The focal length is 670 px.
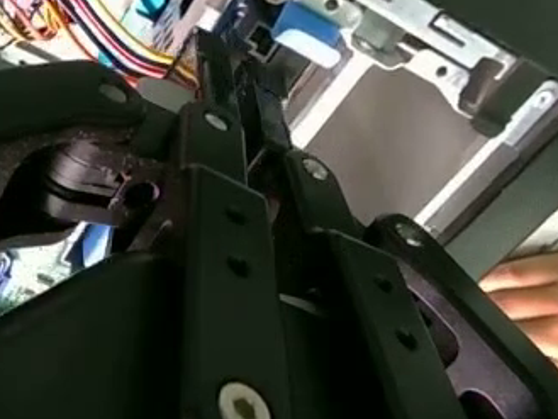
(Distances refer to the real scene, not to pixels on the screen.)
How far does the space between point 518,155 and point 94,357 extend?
0.470 ft

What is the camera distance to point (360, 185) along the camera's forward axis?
26.6cm

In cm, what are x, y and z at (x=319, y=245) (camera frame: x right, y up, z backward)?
(0.6, -0.5, -10.7)

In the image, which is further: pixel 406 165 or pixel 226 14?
pixel 406 165

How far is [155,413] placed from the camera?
6.9 cm

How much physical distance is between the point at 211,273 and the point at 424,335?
0.100 feet

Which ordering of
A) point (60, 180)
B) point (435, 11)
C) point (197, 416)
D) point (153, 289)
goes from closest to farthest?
point (197, 416), point (153, 289), point (60, 180), point (435, 11)

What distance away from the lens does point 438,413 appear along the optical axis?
80 millimetres

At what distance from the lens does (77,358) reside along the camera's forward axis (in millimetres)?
69

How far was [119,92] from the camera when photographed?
109mm

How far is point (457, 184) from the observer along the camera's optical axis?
0.19 meters

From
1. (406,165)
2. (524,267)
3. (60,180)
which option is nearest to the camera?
(60,180)

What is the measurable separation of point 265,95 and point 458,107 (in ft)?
0.21

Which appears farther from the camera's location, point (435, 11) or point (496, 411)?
point (435, 11)

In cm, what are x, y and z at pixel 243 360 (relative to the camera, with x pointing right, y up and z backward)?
(-0.4, -1.5, -7.1)

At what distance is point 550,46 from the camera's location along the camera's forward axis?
161mm

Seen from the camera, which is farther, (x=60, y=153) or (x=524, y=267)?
(x=524, y=267)

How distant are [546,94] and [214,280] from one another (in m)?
0.13

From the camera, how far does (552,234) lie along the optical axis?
1.493 feet

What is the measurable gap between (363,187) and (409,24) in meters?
0.11

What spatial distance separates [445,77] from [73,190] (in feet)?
0.36

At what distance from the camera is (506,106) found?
0.573 ft

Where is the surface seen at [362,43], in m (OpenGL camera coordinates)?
(0.022, 0.043, -0.175)
